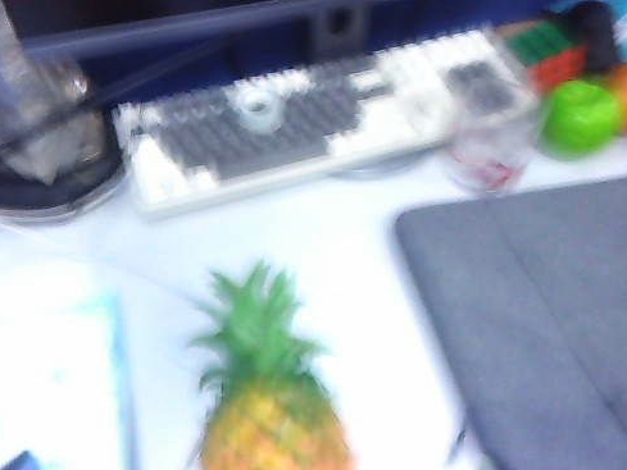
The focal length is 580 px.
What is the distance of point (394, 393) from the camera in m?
0.443

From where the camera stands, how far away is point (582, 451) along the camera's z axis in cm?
38.9

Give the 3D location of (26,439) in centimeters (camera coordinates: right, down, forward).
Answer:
(-18.2, 13.0, 37.3)

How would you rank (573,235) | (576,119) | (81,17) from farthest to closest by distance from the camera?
(576,119), (573,235), (81,17)

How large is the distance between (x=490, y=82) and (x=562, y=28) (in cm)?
10.7

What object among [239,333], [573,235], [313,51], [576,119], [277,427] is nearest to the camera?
[277,427]

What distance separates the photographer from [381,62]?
0.652 m

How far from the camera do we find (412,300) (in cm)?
49.9

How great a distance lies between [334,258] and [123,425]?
8.92 inches

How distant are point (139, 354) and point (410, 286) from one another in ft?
0.768

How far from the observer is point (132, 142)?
1.914 ft

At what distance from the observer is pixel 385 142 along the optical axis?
0.592m

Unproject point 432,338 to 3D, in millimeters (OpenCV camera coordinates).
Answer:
(97, 84, 473)

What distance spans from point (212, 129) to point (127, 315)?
208 mm

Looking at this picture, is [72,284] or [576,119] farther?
[576,119]

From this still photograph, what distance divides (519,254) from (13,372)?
40.4 centimetres

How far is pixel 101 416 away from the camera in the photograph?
388 mm

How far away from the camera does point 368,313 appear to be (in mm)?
491

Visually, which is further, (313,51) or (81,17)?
(313,51)

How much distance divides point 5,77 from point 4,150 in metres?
0.077

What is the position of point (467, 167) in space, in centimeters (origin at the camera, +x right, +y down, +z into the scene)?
(15.6, -6.9, 59.0)

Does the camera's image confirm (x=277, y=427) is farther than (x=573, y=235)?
No

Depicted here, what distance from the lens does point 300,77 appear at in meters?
0.636
